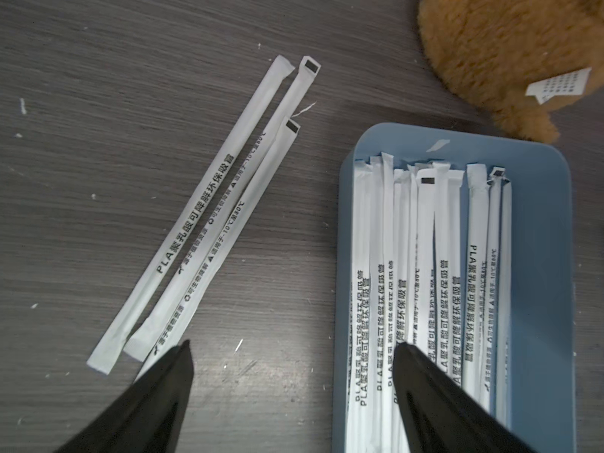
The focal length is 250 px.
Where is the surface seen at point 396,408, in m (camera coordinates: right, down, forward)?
(0.070, 0.128, 0.199)

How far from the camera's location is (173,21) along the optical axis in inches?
6.92

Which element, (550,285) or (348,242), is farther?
(550,285)

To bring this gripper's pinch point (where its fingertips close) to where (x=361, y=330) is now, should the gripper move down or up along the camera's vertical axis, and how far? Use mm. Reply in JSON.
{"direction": "down", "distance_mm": 24}

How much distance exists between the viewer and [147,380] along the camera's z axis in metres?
0.072

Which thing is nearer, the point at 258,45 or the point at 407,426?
the point at 407,426

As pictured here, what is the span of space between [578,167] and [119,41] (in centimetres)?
43.1

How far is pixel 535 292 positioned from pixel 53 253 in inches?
14.32

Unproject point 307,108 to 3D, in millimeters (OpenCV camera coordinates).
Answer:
(4, -89, 201)

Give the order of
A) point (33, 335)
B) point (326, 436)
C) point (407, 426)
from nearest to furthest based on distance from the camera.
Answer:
1. point (407, 426)
2. point (33, 335)
3. point (326, 436)

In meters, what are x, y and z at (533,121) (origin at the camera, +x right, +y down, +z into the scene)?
(0.178, -0.076, 0.205)

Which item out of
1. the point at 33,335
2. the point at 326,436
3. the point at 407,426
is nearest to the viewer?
the point at 407,426

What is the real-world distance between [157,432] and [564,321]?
0.922ft

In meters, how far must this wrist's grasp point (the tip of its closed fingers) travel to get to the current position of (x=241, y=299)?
0.097

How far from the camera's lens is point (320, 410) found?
0.654 ft

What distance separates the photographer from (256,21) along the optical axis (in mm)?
192

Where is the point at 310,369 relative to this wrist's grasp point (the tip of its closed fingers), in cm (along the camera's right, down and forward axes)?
(1.2, 5.4, 10.2)

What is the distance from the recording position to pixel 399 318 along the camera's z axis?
20.3cm

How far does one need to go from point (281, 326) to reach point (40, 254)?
16.6cm

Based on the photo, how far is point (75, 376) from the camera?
0.157 metres

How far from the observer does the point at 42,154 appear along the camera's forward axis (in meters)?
0.153

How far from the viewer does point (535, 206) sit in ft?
0.744

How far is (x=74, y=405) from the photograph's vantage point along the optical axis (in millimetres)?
156

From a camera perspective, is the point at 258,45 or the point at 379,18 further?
the point at 379,18

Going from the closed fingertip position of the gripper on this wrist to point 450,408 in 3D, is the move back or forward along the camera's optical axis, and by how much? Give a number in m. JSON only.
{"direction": "back", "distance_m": 0.028}

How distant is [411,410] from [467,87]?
222mm

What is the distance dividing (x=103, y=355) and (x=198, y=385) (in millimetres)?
65
